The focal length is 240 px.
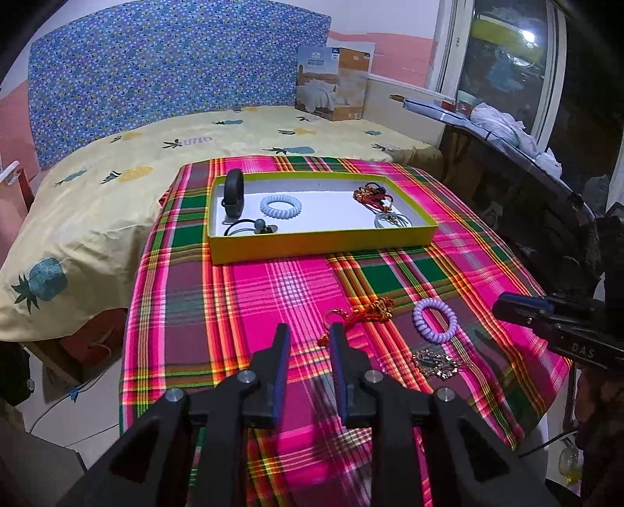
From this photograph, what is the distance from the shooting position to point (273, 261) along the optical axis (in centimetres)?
24.2

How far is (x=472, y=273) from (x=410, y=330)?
0.161 meters

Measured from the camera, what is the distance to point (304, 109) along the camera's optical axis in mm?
1416

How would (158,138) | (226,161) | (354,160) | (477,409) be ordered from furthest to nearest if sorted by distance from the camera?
(158,138) > (354,160) > (226,161) > (477,409)

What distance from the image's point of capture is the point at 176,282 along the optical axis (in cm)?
20.2

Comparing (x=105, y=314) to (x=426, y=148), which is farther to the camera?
(x=426, y=148)

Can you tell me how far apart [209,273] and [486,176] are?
4.980 feet

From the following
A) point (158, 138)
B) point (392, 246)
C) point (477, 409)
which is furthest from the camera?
point (158, 138)

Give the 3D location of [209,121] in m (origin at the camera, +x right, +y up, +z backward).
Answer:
(-0.523, 0.775, -1.019)

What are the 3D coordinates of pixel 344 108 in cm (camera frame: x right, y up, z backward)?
(23.0, 102.7, -128.9)

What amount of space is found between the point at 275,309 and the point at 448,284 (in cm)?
20.3

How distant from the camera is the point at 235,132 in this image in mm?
872

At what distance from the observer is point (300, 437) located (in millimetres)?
128

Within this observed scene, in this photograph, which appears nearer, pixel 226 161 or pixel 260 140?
pixel 226 161

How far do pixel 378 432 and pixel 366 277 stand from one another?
197 mm

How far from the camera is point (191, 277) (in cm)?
21.0

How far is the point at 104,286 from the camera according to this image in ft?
1.234

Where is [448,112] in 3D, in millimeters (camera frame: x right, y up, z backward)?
(430, 478, -529)

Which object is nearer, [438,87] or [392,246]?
[392,246]

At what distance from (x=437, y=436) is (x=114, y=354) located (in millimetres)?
866

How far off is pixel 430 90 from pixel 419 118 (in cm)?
25.0

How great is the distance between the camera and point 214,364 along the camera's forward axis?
0.156 m

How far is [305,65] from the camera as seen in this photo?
1.171 metres
